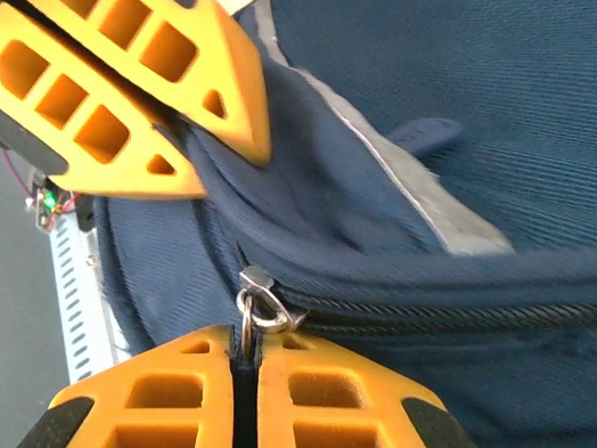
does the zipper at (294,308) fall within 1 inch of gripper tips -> Yes
